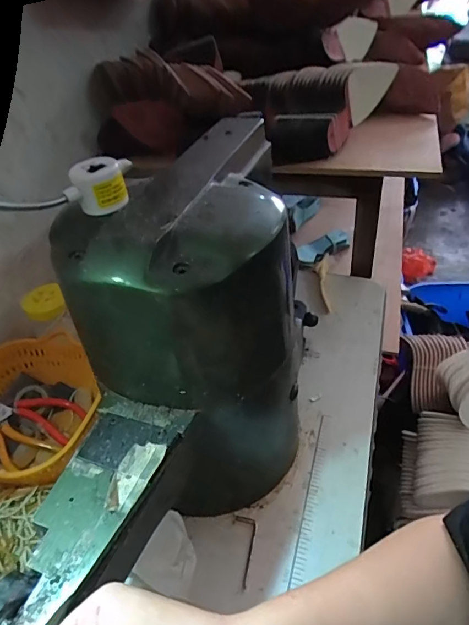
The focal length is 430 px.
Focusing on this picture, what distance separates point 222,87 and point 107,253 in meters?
0.471

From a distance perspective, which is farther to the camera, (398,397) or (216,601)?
(398,397)

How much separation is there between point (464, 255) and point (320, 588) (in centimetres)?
185.9

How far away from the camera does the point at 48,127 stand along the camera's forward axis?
0.660 meters

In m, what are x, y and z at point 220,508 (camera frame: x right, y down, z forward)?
(-0.016, 0.223, 0.487)

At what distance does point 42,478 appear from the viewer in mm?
470

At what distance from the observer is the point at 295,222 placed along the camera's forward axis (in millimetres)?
1364

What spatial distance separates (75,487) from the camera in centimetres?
31.9

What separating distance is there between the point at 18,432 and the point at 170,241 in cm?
36.3

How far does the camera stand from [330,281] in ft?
2.467

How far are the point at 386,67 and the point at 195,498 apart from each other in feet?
2.511

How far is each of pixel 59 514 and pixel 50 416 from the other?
12.22 inches

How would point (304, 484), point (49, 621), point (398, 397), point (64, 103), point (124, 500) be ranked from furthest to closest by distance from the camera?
point (398, 397) > point (64, 103) > point (304, 484) > point (124, 500) > point (49, 621)

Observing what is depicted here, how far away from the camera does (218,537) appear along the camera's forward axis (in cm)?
45.5

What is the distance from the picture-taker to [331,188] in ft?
2.278

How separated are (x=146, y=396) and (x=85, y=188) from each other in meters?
0.178

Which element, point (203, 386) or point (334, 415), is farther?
point (334, 415)

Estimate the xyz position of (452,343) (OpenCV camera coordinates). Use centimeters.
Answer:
(53.1, 7.5, 104.0)

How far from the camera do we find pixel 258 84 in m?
0.788

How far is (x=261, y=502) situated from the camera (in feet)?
1.587

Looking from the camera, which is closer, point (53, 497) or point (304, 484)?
point (53, 497)

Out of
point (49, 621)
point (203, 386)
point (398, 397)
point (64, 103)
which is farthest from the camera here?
point (398, 397)

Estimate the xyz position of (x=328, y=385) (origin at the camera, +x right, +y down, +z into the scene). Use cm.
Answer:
(13.4, 10.4, 60.4)
